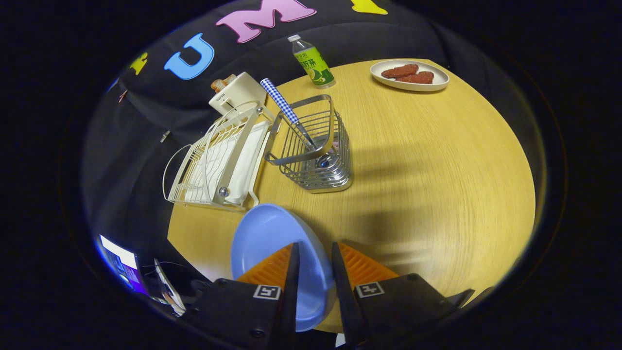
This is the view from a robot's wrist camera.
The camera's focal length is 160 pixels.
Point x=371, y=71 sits 26.9 cm from the camera.
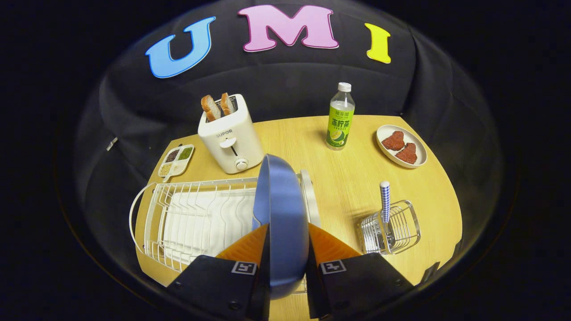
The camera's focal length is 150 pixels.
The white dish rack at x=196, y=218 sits 28.2 cm from the camera.
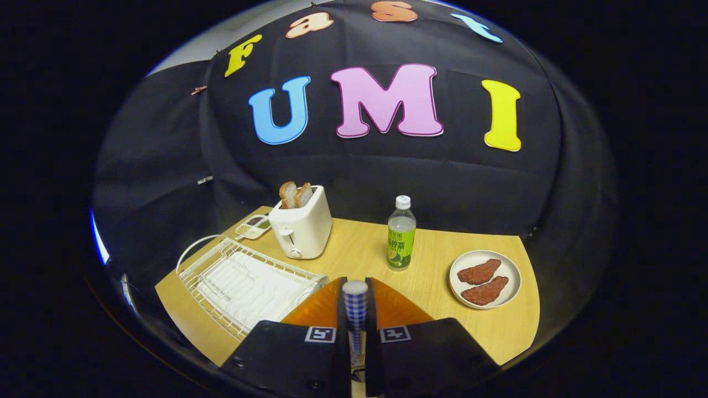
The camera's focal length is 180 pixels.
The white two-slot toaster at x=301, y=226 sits 40.8 cm from the camera.
